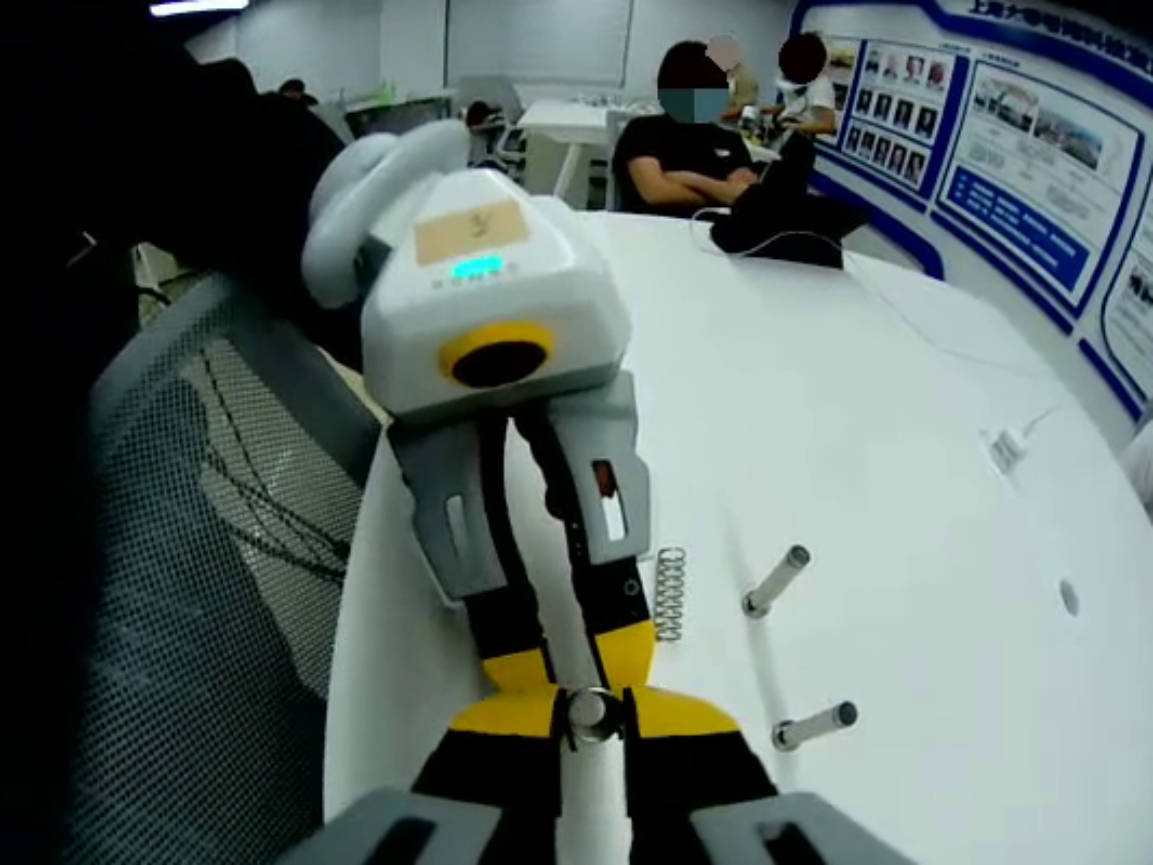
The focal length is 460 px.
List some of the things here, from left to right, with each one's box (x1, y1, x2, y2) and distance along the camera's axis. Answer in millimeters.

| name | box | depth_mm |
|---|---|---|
| gray mesh chair | [456, 76, 526, 179] | 2709 |
| white desk | [517, 99, 779, 199] | 1461 |
| metal spring | [653, 547, 686, 642] | 236 |

